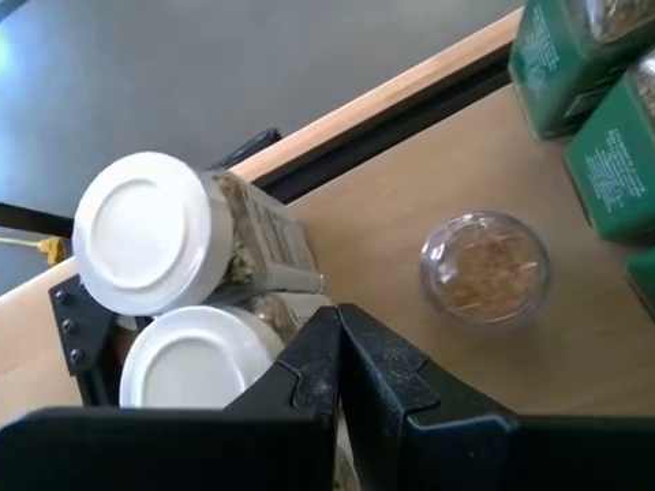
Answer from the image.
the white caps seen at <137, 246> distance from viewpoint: 4.4 inches
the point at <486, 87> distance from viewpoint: 8.5 inches
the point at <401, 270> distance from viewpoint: 7.9 inches
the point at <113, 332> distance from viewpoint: 10.4 inches
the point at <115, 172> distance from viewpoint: 4.6 inches
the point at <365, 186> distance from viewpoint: 8.2 inches
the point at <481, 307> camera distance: 5.4 inches
